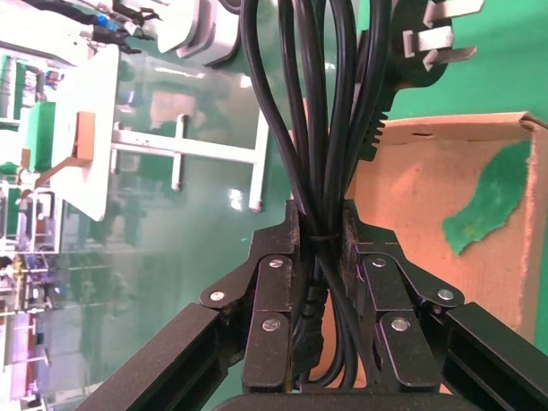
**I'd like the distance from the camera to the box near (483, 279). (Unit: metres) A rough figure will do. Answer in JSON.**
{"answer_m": 0.28}

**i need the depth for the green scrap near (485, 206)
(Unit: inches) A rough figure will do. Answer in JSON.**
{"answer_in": 11}

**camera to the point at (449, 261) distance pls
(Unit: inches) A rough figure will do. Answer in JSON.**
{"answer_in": 12}

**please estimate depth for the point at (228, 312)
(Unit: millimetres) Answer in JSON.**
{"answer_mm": 104}

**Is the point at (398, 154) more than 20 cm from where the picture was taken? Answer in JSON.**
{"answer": true}

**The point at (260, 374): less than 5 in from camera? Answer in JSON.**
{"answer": true}

